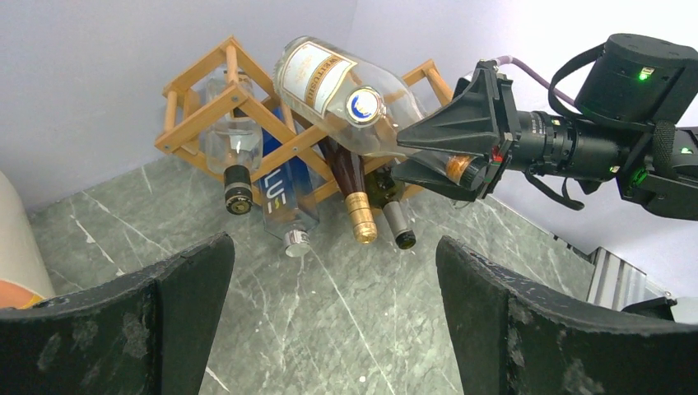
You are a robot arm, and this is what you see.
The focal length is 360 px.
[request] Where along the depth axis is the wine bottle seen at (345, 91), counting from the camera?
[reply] Maybe 13.3 inches.
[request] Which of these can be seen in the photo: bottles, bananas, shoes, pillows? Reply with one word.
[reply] Bottles
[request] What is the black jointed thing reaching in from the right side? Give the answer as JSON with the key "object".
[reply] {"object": "robot arm with a gripper"}
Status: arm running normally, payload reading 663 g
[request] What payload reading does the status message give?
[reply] 663 g
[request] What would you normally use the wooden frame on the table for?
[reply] Holding bottles
